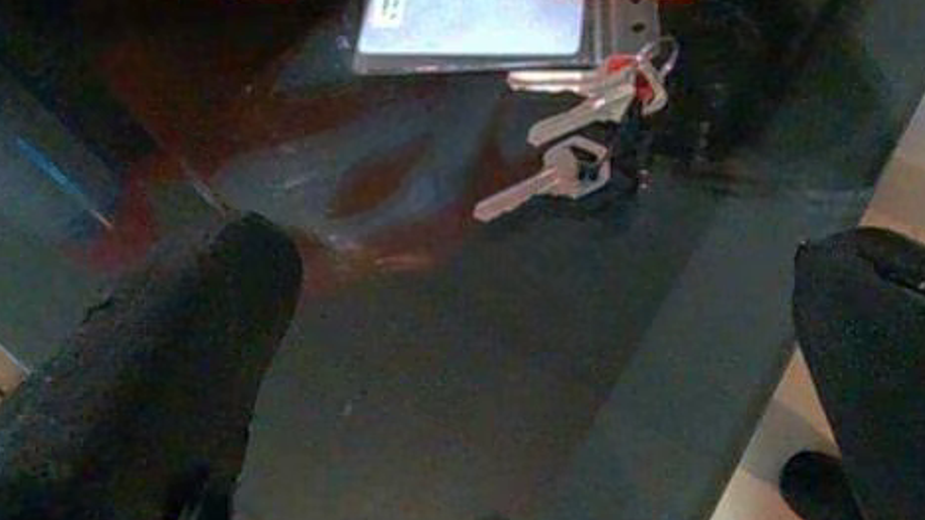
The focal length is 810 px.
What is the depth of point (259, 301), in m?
0.091
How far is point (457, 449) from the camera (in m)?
0.225
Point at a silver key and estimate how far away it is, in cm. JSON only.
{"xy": [574, 173], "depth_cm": 25.0}
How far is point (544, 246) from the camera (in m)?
0.249
